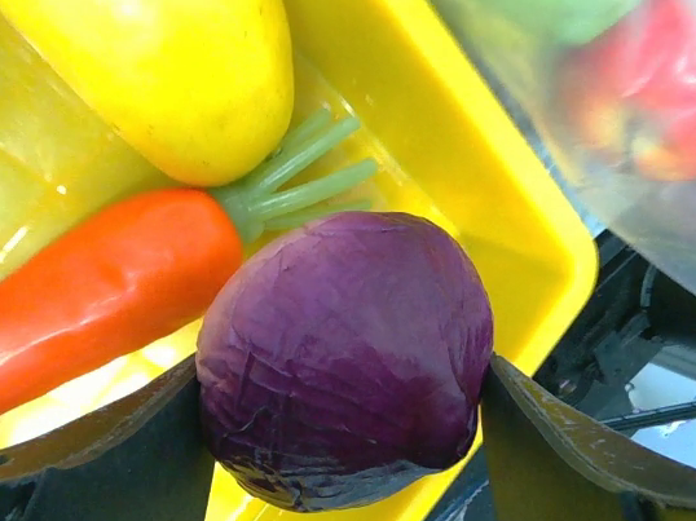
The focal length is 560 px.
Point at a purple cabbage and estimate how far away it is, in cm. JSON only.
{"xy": [347, 330], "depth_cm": 10.7}
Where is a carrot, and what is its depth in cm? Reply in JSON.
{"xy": [123, 281], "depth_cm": 15.3}
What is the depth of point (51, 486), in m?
0.065
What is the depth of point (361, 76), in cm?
18.1
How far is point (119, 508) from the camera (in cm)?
8.2
